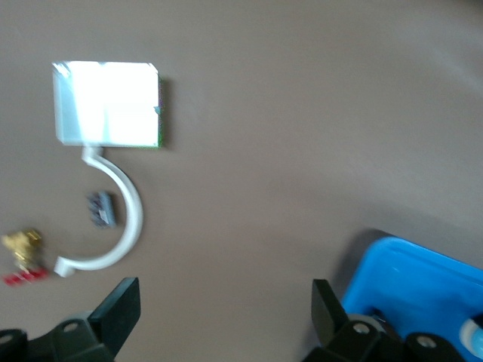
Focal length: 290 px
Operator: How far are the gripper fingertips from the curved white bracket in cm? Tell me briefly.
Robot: 36.7cm in a straight line.
